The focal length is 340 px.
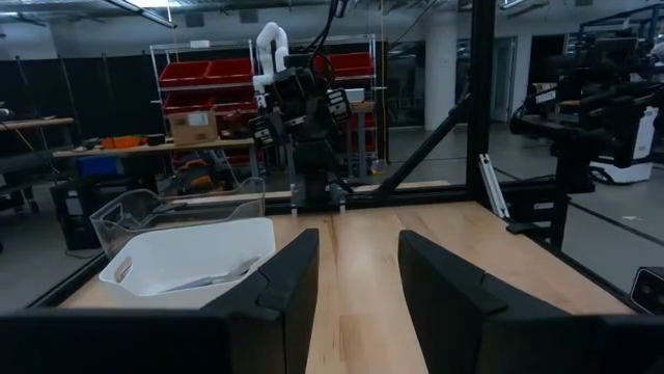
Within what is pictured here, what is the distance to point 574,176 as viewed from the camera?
2.454 feet

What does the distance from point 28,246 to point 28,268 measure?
492mm

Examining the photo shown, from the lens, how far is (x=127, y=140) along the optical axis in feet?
8.172

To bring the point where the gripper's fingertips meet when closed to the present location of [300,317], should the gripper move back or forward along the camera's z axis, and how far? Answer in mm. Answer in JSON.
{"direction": "back", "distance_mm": 37}

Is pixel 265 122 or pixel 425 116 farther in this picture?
pixel 425 116

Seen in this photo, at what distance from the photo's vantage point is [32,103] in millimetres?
3305

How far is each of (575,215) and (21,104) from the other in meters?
5.088

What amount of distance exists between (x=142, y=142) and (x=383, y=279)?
262.7 cm

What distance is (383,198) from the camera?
752 mm

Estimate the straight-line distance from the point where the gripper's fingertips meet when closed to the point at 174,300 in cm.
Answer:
33.6

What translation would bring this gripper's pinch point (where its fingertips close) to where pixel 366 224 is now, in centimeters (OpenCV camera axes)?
(5.4, 4.8, 55.3)

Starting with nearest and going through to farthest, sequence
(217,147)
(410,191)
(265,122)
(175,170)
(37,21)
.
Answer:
1. (265,122)
2. (410,191)
3. (217,147)
4. (175,170)
5. (37,21)

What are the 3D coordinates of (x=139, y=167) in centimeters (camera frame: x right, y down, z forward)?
(-148.4, -17.4, 254.6)

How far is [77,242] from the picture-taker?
2362 millimetres

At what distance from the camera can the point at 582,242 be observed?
6.921 feet

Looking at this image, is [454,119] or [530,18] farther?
[530,18]

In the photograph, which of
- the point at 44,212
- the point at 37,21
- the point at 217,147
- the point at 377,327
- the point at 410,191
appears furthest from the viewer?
the point at 37,21

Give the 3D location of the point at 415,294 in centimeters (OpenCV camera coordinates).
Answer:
(2.2, 2.8, 9.0)

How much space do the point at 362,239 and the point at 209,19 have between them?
4542 mm

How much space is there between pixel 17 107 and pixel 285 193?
394.8cm

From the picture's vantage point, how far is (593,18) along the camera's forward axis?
4161 mm

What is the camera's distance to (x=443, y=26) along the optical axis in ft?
14.289

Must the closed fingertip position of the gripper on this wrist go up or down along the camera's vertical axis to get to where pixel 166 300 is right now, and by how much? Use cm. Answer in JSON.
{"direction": "down", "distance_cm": 10.2}

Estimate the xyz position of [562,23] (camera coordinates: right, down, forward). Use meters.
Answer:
(2.905, -2.123, 4.223)

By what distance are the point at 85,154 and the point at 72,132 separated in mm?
1488

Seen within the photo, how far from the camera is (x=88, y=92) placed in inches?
134.16
